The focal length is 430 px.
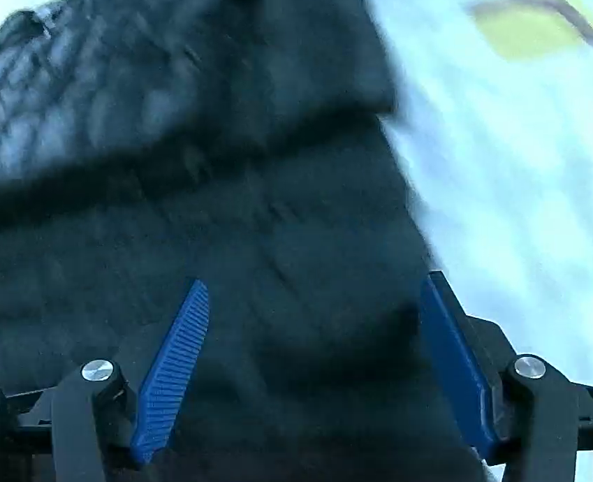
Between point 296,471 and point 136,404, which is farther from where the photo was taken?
point 296,471

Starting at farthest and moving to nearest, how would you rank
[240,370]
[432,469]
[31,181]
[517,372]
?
[31,181] → [240,370] → [432,469] → [517,372]

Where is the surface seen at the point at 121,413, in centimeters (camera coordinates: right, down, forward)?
(-3.3, 3.4, 7.3)

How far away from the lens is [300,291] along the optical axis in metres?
0.14

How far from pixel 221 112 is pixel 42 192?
0.10m

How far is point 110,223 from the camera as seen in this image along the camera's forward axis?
0.603ft

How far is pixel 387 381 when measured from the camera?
0.13 metres

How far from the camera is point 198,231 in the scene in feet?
0.56

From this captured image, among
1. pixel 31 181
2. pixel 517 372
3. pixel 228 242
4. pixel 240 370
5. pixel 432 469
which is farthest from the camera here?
pixel 31 181

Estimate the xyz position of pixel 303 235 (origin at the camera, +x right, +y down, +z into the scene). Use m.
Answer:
(0.003, -0.002, 0.157)

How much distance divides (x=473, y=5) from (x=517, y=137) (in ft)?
0.37

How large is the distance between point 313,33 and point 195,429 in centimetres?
18.0

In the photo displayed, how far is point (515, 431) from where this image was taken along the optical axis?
0.07 m

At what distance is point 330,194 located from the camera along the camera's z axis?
6.37 inches

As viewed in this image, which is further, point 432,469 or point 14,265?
point 14,265

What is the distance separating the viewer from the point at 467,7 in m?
0.22

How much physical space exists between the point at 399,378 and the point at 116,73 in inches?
8.35

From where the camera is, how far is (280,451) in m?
0.13

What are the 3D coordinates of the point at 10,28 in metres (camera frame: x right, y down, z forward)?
(-0.301, -0.204, 0.329)

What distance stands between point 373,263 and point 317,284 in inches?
0.80

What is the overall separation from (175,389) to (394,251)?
0.288 ft

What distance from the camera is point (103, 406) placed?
72mm
